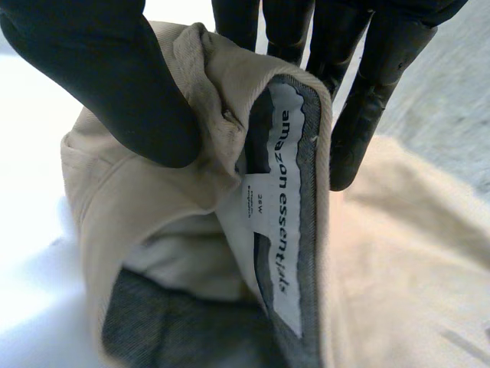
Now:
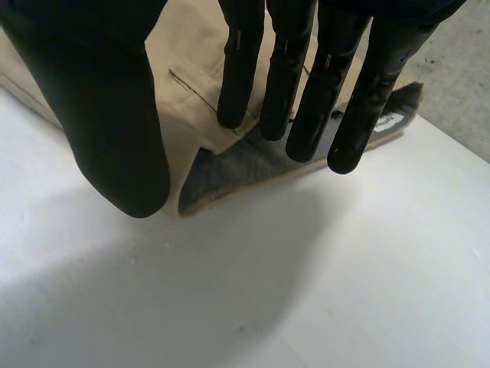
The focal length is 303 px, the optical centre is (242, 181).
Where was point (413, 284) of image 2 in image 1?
out of view
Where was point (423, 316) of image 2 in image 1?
out of view
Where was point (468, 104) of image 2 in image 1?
out of view
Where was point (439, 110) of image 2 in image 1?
out of view
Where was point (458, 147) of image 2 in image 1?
out of view
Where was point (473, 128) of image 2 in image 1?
out of view
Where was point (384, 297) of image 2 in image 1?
out of view
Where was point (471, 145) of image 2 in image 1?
out of view
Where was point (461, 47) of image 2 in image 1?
out of view
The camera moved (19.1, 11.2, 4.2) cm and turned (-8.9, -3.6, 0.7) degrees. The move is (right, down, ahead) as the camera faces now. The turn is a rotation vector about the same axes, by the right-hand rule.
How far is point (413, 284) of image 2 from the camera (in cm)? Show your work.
In image 1: out of view, so can't triangulate
Depth by eye ≈ 16.1 cm
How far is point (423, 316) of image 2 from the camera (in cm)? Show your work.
In image 1: out of view, so can't triangulate
Depth by eye ≈ 14.7 cm
